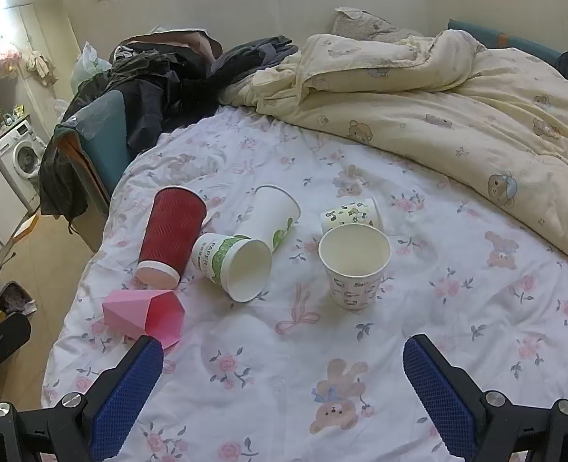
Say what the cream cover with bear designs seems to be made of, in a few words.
Soft padded fabric
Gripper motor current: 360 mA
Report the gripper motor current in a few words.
360 mA
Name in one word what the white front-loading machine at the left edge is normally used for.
Laundry
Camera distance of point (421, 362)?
8.7 centimeters
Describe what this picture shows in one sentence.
Several cups, most of them lying on their sides, are spread over a floral sheet on a bed, with a cream quilt and a chair piled with dark items behind them.
